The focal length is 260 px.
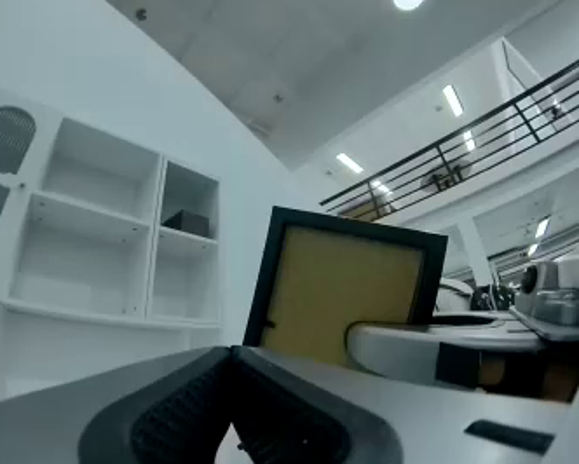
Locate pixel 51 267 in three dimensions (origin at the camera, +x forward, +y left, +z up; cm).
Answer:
(72.5, 86.5, -14.5)

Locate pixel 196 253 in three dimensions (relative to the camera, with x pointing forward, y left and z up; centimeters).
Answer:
(115.0, 42.3, -10.3)

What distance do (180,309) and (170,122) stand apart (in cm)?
113.5

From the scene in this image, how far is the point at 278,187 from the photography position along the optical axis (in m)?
2.193

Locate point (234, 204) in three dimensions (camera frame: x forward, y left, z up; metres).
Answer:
(1.677, 0.353, 0.177)

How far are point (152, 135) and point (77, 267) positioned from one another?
34.46 inches

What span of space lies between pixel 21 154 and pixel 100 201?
1.363ft

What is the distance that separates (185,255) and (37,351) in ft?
2.421

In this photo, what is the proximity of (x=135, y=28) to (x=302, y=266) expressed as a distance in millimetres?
2406

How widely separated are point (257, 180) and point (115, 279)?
130.9cm

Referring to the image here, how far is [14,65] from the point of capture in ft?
2.355

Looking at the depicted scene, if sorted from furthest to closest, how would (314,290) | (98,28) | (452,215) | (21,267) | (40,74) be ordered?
1. (452,215)
2. (98,28)
3. (40,74)
4. (21,267)
5. (314,290)

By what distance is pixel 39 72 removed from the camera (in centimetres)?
82.5

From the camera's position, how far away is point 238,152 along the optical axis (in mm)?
1928

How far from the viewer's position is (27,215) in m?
0.567

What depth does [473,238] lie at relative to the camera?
3607 mm

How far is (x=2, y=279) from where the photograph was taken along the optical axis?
43.7 cm

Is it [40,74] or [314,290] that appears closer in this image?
[314,290]

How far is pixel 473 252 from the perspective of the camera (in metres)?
3.588

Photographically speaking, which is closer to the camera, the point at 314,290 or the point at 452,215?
the point at 314,290

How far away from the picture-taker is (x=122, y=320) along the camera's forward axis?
699mm

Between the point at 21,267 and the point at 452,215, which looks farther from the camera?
the point at 452,215

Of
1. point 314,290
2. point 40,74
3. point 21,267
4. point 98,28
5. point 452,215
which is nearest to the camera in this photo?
point 314,290
